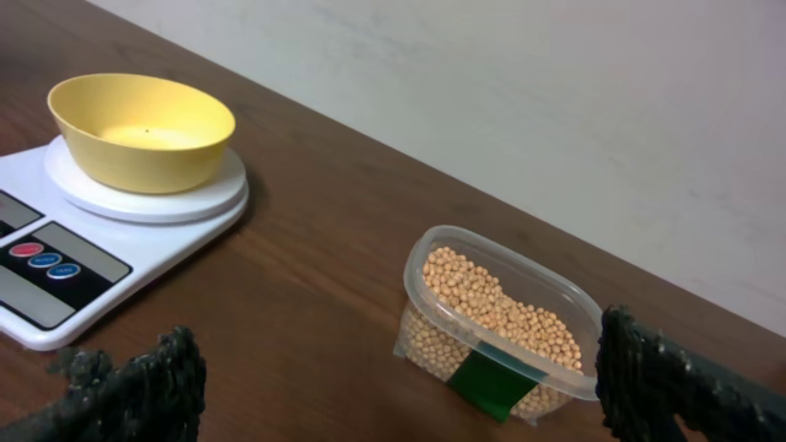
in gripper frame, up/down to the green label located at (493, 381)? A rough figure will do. down by 14 cm
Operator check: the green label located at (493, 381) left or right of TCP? right
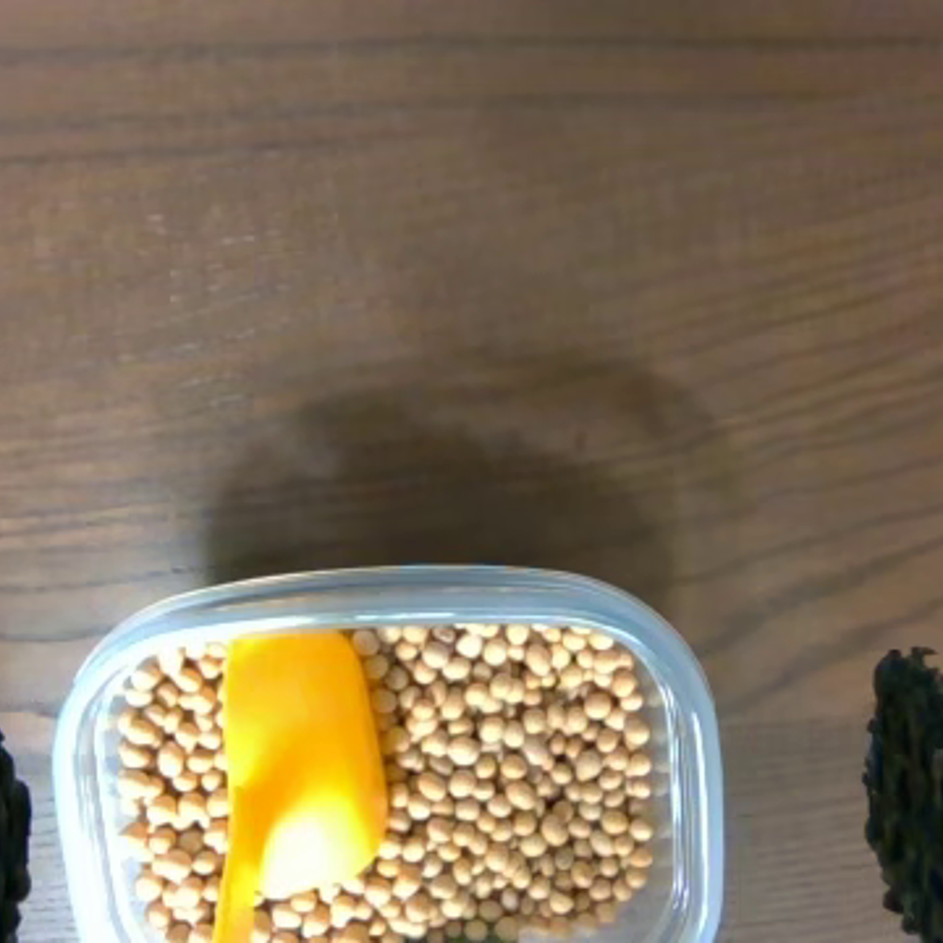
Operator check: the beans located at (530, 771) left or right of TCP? right
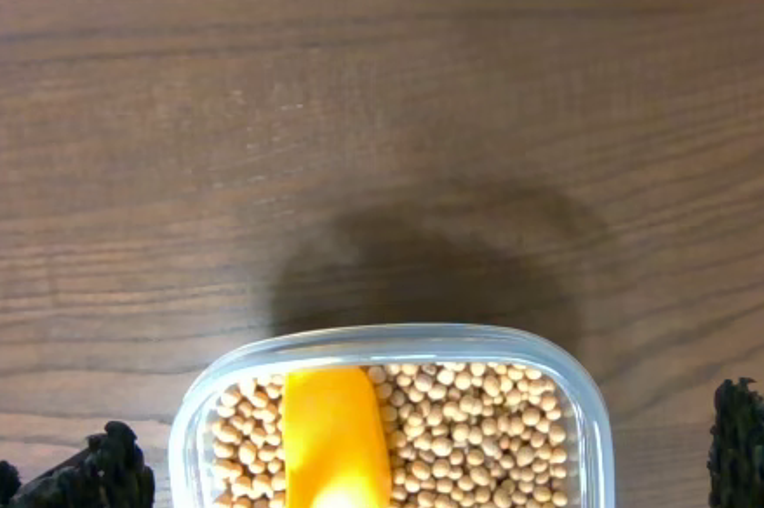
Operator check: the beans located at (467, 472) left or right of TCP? right
